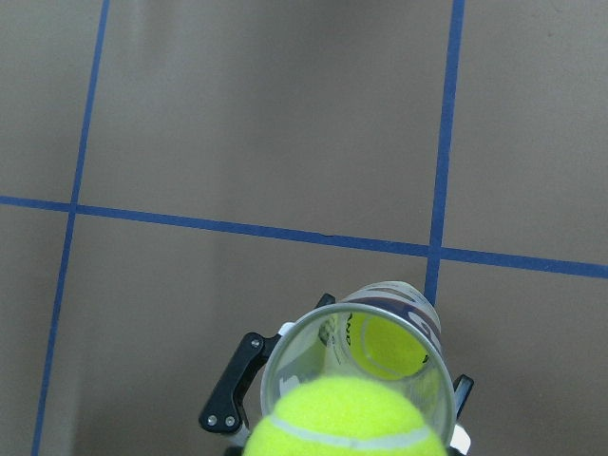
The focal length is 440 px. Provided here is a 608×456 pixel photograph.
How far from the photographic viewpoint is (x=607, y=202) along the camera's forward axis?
0.333 m

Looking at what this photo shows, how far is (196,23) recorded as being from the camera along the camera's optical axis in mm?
474

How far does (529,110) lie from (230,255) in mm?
295

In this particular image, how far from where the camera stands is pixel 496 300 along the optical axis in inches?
13.88

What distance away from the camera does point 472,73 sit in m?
0.375

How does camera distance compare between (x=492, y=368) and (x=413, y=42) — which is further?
(x=413, y=42)

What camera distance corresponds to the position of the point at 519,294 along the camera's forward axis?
13.68 inches

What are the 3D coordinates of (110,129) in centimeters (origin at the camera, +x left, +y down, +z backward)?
(22.0, -11.0, -49.9)

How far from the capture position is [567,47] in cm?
35.2

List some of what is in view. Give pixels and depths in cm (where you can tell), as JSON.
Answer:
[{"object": "held ball", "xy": [346, 422], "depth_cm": 13.2}, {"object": "holder", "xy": [294, 351]}]

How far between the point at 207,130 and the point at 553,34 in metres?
0.325

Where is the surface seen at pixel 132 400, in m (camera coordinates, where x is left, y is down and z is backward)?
(0.179, 0.182, -0.456)

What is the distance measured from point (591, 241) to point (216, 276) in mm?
327

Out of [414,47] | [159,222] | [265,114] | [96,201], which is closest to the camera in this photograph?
[414,47]

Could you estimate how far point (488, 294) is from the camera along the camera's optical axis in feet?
1.164

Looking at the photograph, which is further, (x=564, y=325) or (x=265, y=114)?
(x=265, y=114)

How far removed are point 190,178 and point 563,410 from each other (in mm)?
390

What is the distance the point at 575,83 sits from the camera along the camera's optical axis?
1.143 ft
